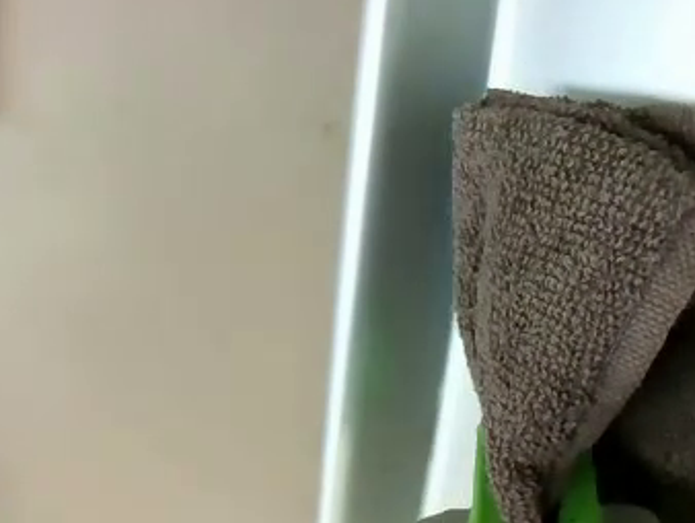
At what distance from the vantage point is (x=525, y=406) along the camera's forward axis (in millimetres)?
120

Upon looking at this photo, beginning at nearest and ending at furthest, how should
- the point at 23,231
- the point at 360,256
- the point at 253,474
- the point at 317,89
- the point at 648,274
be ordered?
the point at 648,274 < the point at 360,256 < the point at 317,89 < the point at 253,474 < the point at 23,231

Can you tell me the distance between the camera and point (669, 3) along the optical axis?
0.126 meters

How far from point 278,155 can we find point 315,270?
34mm

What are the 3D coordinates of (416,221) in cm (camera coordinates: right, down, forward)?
(1.5, -0.9, 16.2)

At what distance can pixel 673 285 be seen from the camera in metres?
0.110

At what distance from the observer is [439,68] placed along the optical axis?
0.498 feet

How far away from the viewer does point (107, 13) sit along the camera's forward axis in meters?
0.256

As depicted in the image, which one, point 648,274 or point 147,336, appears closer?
point 648,274

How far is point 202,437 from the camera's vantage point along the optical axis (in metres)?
0.259

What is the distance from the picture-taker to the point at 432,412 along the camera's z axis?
18.2 cm

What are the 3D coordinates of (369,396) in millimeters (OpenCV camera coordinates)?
(5, 31, 173)

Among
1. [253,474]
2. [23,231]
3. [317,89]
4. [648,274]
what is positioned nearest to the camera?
[648,274]

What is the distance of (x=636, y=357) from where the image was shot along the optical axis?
0.371 ft

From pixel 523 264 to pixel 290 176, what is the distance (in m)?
0.096

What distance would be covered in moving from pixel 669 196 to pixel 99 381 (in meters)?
0.262

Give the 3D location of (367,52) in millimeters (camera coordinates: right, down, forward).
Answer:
(4, -42, 147)

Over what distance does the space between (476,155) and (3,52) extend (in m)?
0.284

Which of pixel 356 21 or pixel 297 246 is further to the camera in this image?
pixel 297 246

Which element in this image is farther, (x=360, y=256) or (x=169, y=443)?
(x=169, y=443)

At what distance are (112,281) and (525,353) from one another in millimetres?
203

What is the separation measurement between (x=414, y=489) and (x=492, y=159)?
0.321ft

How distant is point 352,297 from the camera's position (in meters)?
0.162
